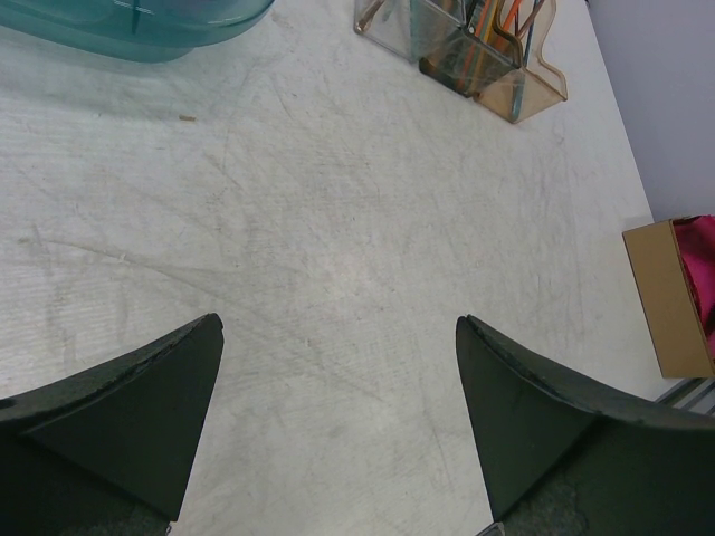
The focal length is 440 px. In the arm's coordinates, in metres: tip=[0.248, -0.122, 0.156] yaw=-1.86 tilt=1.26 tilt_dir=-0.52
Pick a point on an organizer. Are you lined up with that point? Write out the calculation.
Organizer: pixel (140, 30)
Where the gripper would land, going straight down: (211, 358)
Offset right in the picture ≈ -0.074 m
Offset up in the picture ≈ 0.139 m
Picture right, in the arm's axes = (cos(yaw), sin(yaw)) = (cos(-1.86), sin(-1.86)) = (-0.285, -0.958)
Picture up, in the arm's axes = (-sin(yaw), cos(yaw)) = (0.958, -0.285)
Move = offset right × picture right + offset up × picture up = -0.074 × (-0.285, -0.958) + 0.139 × (0.958, -0.285) = (0.154, 0.031) m
Goal = tip + move = (0.248, -0.122) + (0.154, 0.031) = (0.402, -0.091) m
Length of the move = √(0.154² + 0.031²) = 0.157 m
Lined up (within 0.02 m)? 0.157 ≥ 0.02, so no
